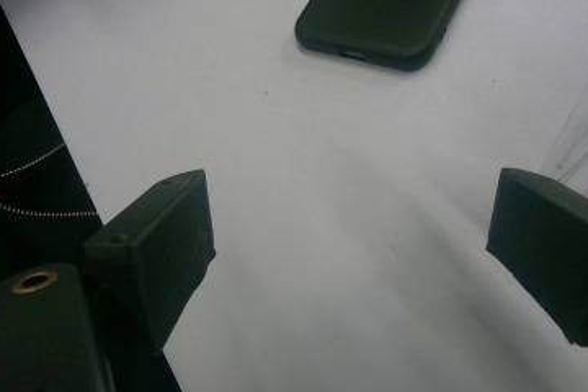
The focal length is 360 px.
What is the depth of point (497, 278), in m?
0.126
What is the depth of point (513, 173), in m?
0.088
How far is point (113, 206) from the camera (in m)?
0.194
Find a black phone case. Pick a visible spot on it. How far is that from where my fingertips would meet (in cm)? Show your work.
Where the fingertips would meet: pixel (354, 216), depth ≈ 11.2 cm
Black phone case: pixel (376, 25), depth ≈ 17.4 cm
Forward = object depth − fingertip depth = 17.4 − 11.2 = 6.2 cm
Right of the fingertips ≈ 1.6 cm
Down from the fingertips ≈ -9.1 cm
Straight-line distance = √(forward² + right² + down²) = √(6.2² + 1.6² + (-9.1)²) = 11.1 cm
